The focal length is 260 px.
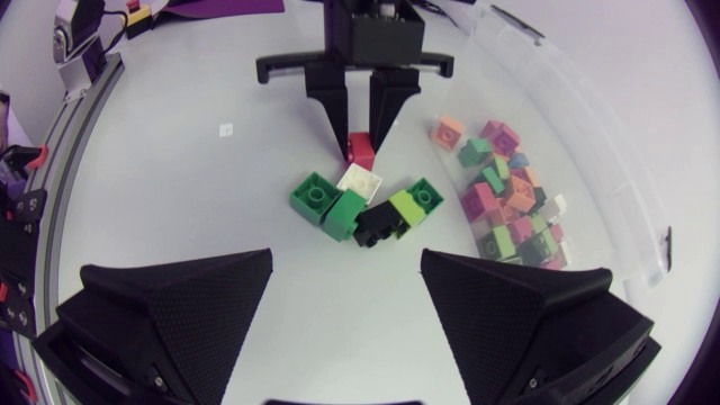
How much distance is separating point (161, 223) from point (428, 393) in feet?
0.905

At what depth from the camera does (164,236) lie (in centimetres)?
18.0

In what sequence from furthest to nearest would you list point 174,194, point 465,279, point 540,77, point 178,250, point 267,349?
point 174,194 → point 178,250 → point 267,349 → point 540,77 → point 465,279

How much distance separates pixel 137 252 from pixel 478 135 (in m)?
0.333

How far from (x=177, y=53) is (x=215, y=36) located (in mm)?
80

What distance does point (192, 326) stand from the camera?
4.8 centimetres

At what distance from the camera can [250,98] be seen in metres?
0.285

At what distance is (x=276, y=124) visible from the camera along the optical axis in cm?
27.1

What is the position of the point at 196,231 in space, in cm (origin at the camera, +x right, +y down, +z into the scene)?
(-13.2, 3.6, 19.1)

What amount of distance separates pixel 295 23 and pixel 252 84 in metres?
0.234

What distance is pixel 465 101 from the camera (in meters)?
0.228

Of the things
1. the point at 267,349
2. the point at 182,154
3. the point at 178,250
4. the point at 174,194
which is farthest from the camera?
the point at 182,154

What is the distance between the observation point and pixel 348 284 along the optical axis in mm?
199

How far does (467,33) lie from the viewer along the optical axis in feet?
2.156

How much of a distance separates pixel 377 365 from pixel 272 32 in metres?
0.509

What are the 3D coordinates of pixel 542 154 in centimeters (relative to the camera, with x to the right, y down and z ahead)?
(14.0, -2.5, 14.6)

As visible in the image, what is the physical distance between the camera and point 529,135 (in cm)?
15.6

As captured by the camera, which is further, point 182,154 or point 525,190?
point 182,154

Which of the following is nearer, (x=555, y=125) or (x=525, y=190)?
(x=555, y=125)

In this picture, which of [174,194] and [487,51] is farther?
[174,194]

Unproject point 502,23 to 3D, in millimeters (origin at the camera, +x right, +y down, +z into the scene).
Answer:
(120, -131, 143)

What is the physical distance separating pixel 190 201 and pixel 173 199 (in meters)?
0.019

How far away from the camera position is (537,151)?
0.495 ft
